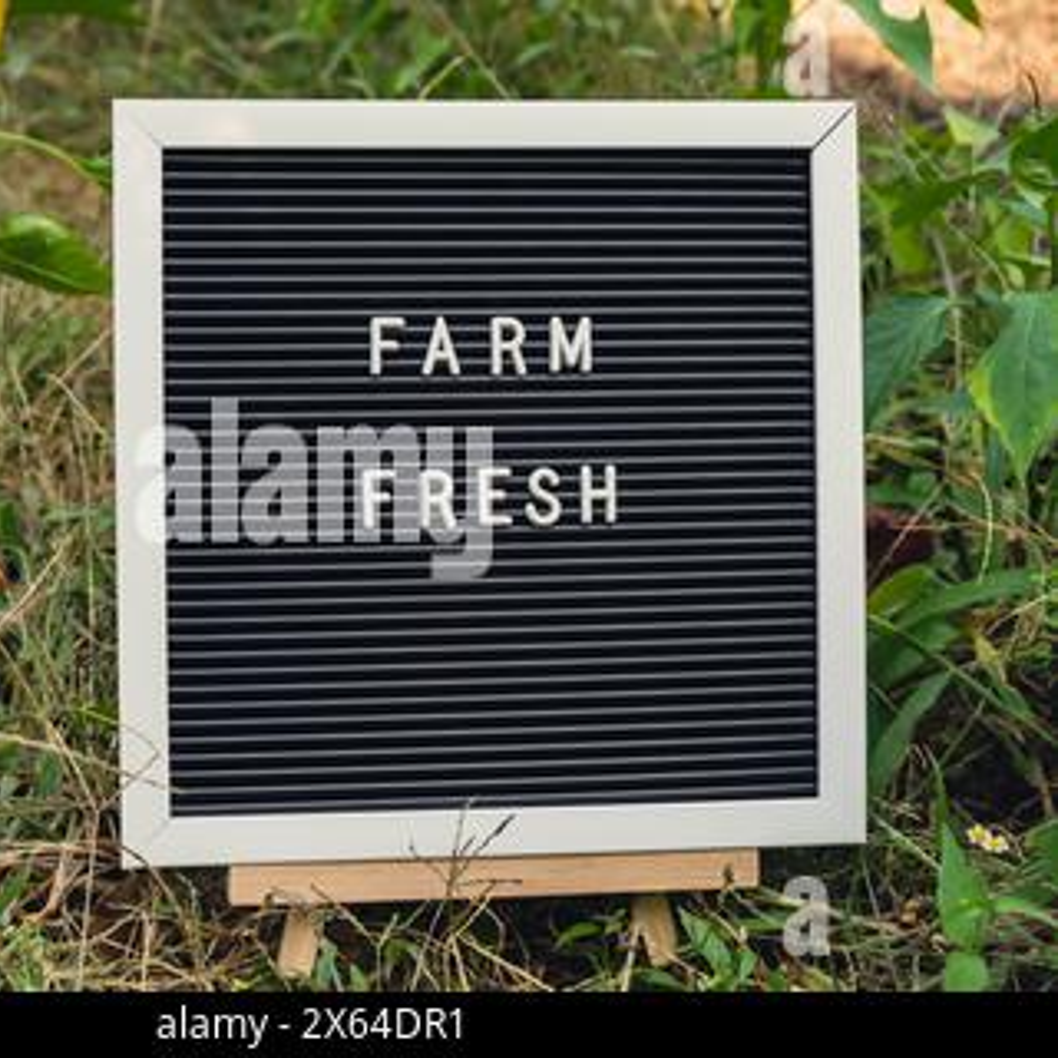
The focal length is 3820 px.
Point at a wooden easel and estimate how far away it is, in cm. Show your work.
Pixel: (487, 884)
Opposite edges: (229, 897), (752, 877)
Size in pixels = √((752 - 229)² + (897 - 877)²) = 523 px
Real size ≈ 17.7 cm
Depth = focal length × real size / size in pixels = 3820 × 17.7 / 523 = 129.3 cm
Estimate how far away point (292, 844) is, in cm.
127.7
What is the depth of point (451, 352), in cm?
129.6
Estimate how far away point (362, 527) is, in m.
1.287
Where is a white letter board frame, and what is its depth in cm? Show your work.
Pixel: (147, 477)
Opposite edges: (358, 107), (610, 848)
Size in pixels = √((610 - 358)² + (848 - 107)²) = 783 px
Real size ≈ 26.5 cm
Depth = focal length × real size / size in pixels = 3820 × 26.5 / 783 = 129.3 cm
